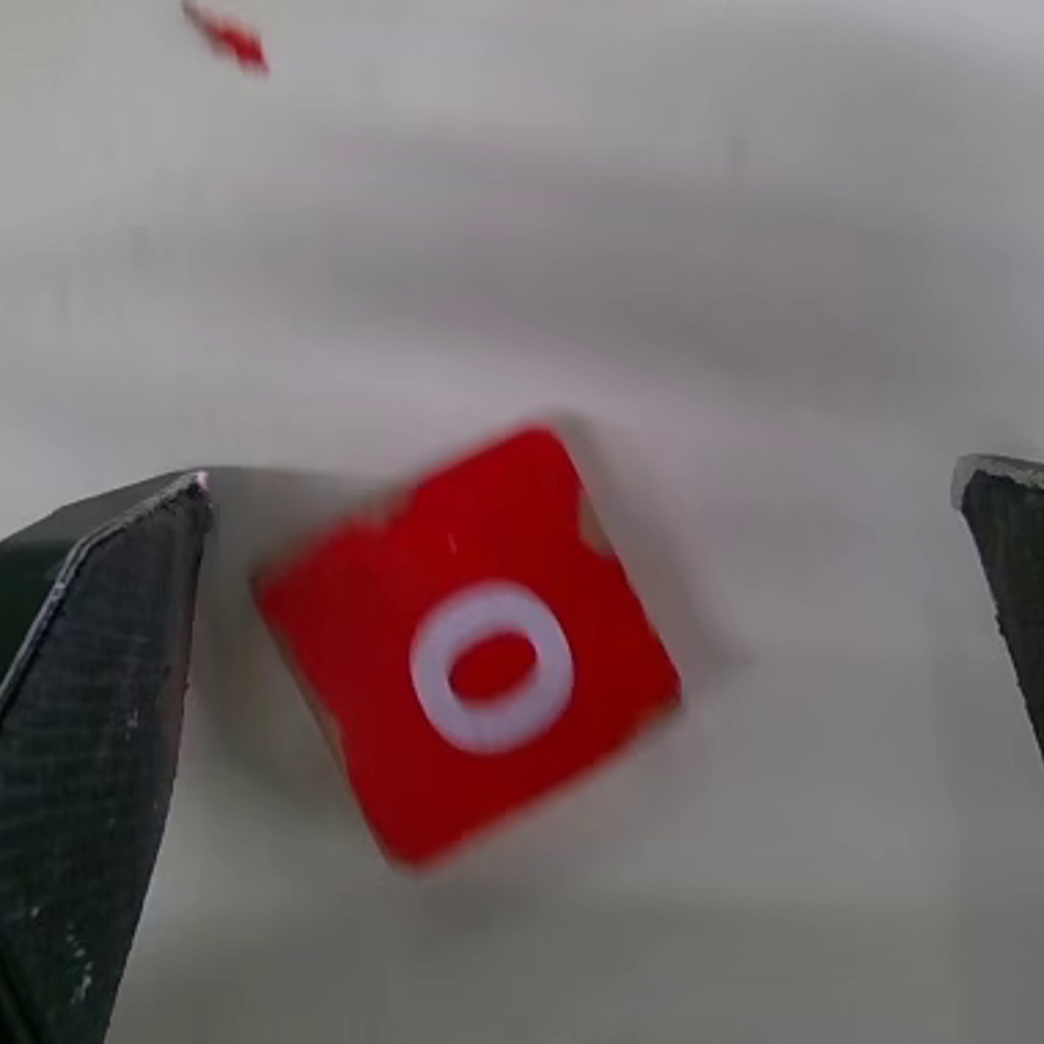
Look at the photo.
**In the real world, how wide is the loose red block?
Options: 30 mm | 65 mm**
30 mm

